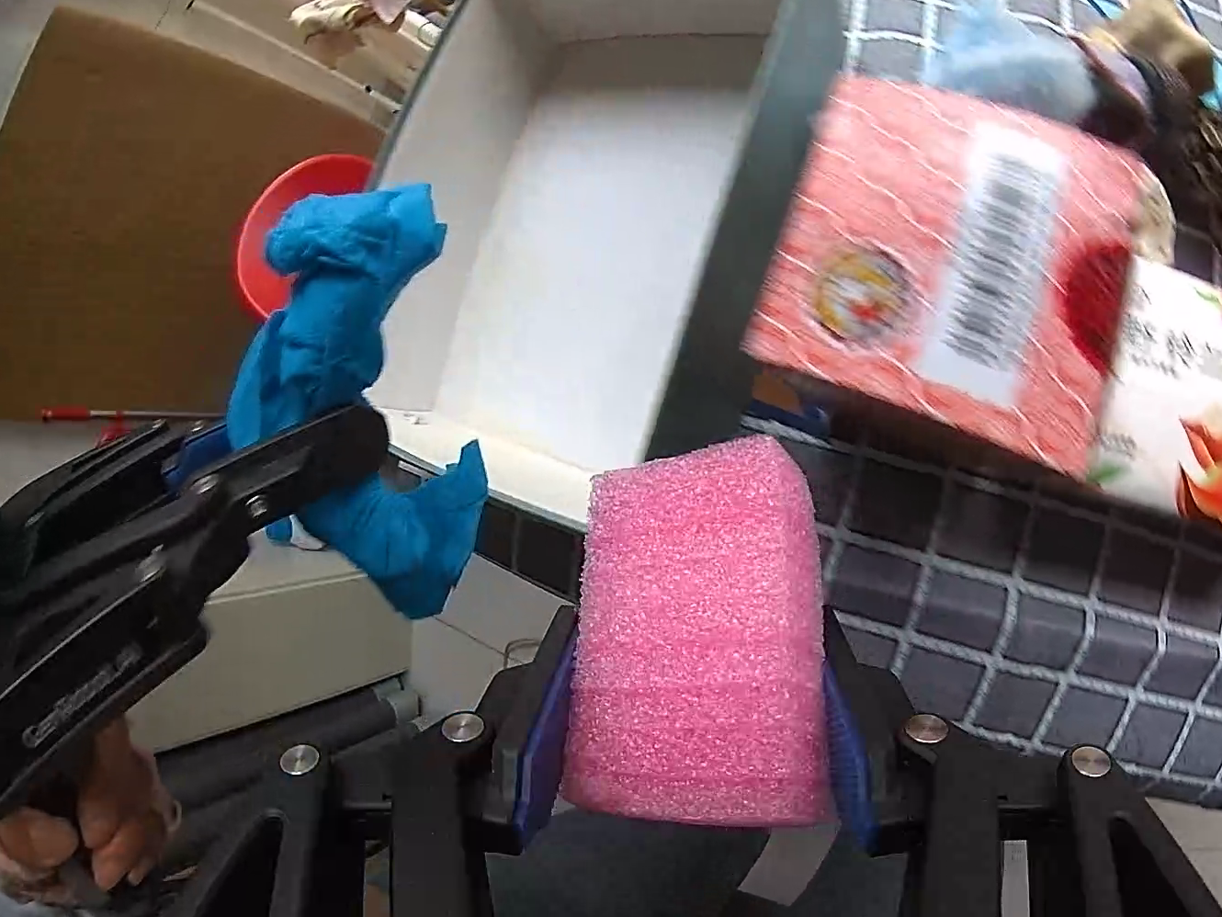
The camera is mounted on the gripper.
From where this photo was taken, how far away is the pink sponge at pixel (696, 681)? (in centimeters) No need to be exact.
9cm.
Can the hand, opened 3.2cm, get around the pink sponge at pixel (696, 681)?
No.
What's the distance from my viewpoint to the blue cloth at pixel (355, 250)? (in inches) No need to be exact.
5in.
